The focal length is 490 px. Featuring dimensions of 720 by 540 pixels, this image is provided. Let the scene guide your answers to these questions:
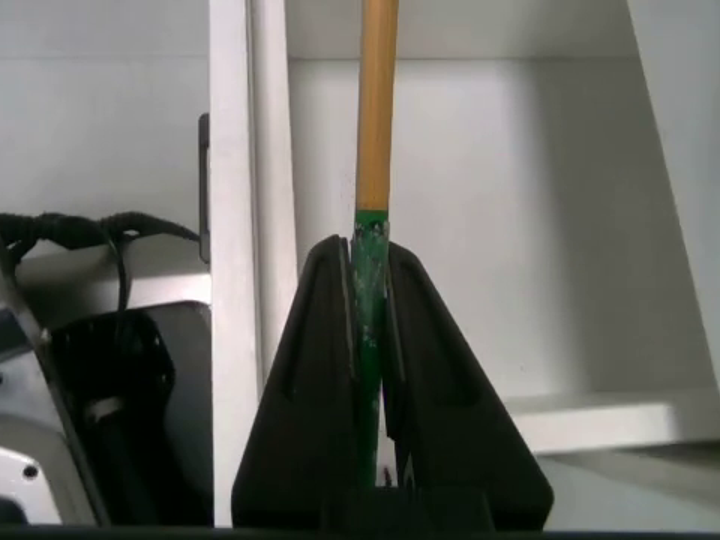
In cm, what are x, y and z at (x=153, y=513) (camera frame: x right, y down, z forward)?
(-21.3, 25.2, 48.7)

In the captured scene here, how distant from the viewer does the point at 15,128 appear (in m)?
0.756

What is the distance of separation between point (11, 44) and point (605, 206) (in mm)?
949

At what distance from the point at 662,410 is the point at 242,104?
0.249 meters

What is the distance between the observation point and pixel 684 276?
0.404 meters

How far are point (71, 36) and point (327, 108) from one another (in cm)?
67.3

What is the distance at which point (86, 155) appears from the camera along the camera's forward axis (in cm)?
74.9

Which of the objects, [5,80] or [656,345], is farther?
[5,80]

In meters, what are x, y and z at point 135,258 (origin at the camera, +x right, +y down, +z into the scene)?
(-0.249, -0.013, 0.524)

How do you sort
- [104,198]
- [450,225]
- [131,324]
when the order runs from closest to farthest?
[450,225] < [131,324] < [104,198]

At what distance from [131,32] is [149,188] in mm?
291

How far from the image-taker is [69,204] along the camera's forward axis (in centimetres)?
72.7

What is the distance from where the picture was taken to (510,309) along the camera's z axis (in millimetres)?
375

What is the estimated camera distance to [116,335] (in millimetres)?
506

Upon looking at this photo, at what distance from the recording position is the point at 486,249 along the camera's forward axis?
0.382 meters

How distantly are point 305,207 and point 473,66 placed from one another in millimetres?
198

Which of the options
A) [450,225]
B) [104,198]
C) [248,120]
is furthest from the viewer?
[104,198]

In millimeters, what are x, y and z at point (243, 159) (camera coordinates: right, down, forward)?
(-53, -50, 216)

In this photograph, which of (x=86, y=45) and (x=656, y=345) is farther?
(x=86, y=45)

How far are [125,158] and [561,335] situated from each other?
0.680m

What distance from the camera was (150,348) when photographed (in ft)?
1.697

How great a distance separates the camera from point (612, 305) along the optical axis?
1.288ft

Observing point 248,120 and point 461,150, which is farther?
point 461,150
